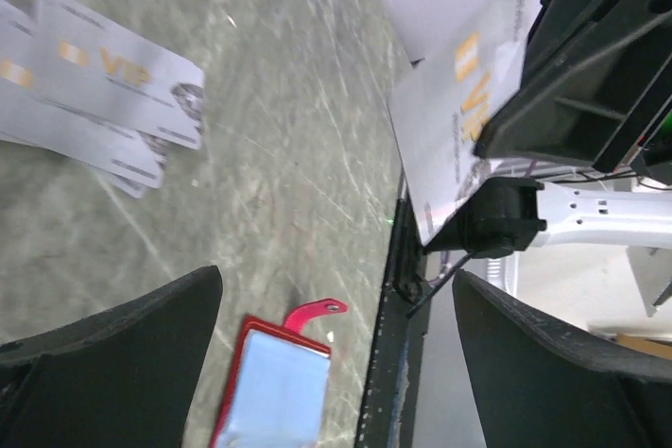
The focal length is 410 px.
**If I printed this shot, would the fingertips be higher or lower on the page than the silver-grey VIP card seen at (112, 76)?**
lower

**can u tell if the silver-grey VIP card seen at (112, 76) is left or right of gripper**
left

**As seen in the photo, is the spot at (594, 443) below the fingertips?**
yes

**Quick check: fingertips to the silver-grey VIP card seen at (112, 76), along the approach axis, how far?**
11.1 centimetres

